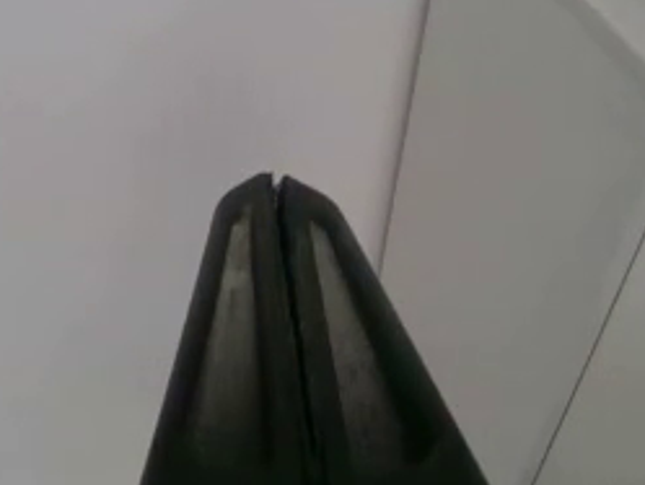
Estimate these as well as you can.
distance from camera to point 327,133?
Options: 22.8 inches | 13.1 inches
22.8 inches
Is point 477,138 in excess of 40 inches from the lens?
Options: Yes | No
No
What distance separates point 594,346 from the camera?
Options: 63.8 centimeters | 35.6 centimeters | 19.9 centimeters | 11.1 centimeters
35.6 centimeters
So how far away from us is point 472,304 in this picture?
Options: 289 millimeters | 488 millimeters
488 millimeters
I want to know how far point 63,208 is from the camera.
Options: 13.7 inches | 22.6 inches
22.6 inches
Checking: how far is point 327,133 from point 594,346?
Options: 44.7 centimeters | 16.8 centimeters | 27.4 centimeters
27.4 centimeters
